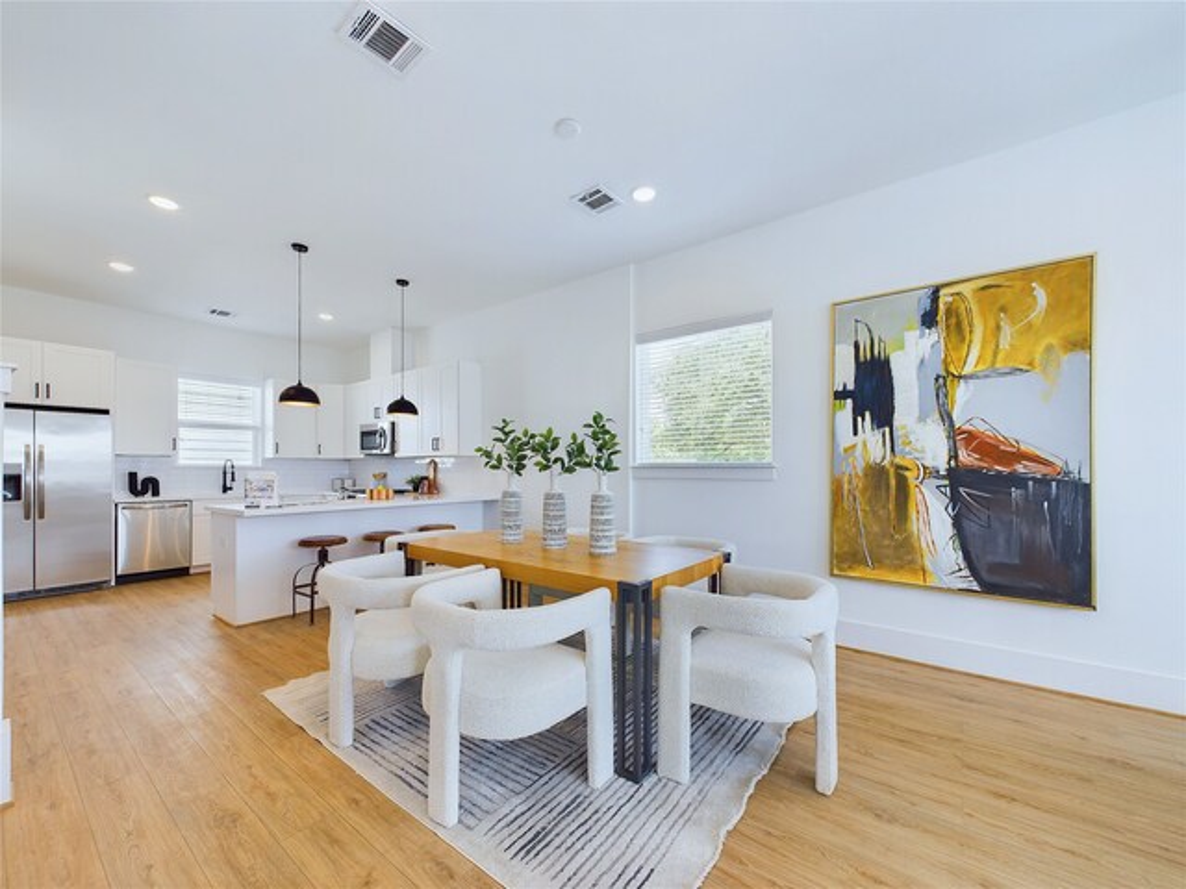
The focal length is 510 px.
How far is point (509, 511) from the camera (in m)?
2.914
